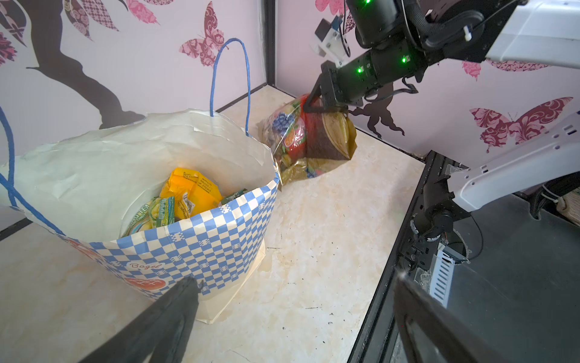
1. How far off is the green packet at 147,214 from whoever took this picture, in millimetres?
approx. 434 millimeters
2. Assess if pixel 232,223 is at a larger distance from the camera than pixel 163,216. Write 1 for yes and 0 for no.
0
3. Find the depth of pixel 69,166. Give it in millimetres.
approx. 301 millimeters
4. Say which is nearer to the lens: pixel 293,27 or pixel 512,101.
pixel 512,101
